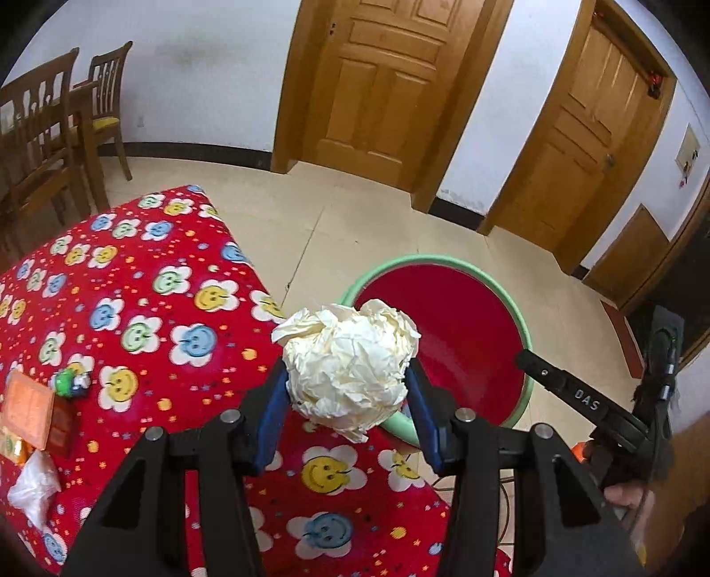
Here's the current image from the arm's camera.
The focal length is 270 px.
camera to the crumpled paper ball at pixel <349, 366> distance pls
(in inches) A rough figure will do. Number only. 3
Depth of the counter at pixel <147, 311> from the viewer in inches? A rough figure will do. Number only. 7
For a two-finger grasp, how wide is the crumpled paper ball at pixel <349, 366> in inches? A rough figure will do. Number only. 2
